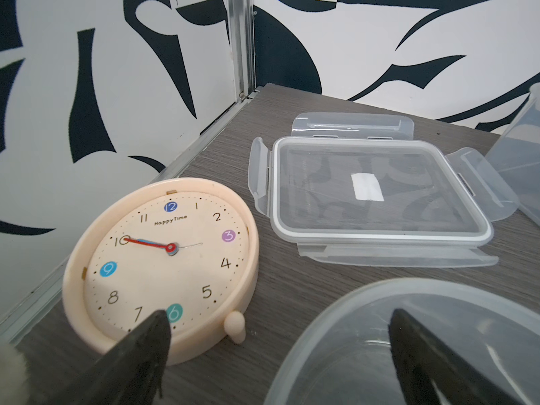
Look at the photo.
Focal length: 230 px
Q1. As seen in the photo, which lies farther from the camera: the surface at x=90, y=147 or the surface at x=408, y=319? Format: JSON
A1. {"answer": "surface at x=90, y=147"}

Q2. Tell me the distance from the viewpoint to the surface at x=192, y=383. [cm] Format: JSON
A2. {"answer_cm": 14.5}

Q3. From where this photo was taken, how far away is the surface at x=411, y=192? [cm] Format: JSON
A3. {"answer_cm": 22.9}

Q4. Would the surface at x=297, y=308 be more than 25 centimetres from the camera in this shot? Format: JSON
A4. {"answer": false}

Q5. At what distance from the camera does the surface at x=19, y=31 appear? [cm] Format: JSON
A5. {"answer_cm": 17.0}

